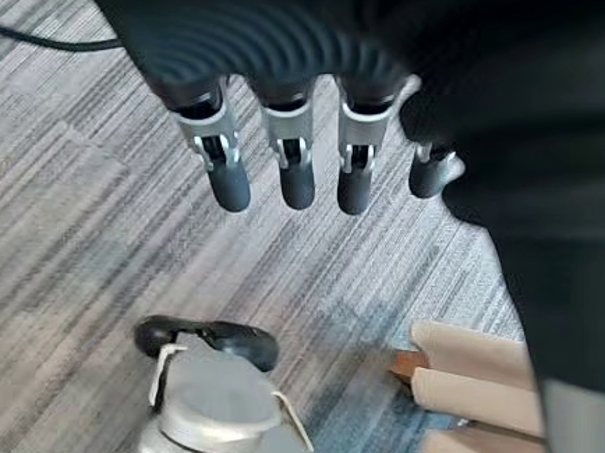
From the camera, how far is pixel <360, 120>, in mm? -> approximately 146 mm
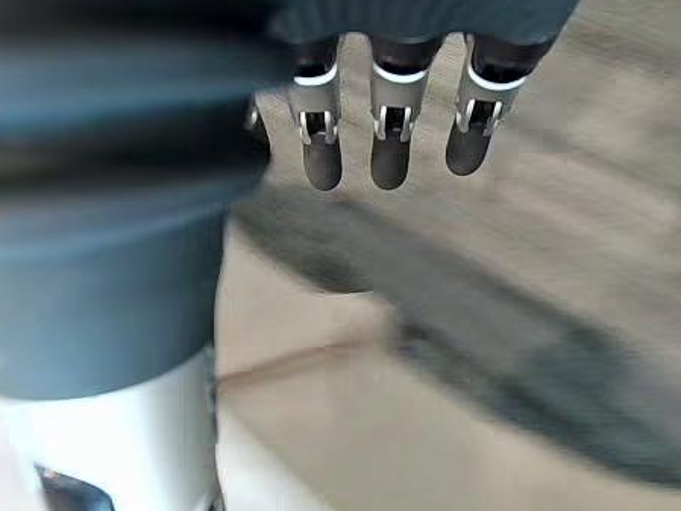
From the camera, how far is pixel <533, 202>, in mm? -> approximately 586 mm
